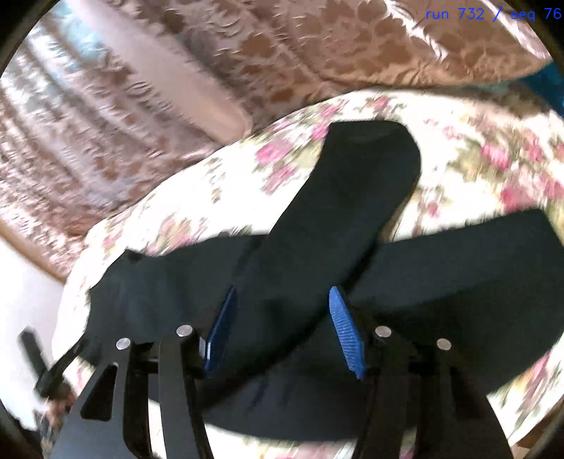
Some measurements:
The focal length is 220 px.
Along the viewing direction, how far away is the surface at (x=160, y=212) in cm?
39.5 centimetres

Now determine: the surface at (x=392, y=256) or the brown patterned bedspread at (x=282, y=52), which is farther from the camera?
the brown patterned bedspread at (x=282, y=52)

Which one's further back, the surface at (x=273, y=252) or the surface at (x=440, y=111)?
the surface at (x=440, y=111)

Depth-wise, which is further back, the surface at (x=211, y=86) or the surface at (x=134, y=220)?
the surface at (x=134, y=220)

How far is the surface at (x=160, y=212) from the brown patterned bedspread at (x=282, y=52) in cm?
39.2 centimetres

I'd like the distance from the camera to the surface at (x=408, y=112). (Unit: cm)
24.6 centimetres

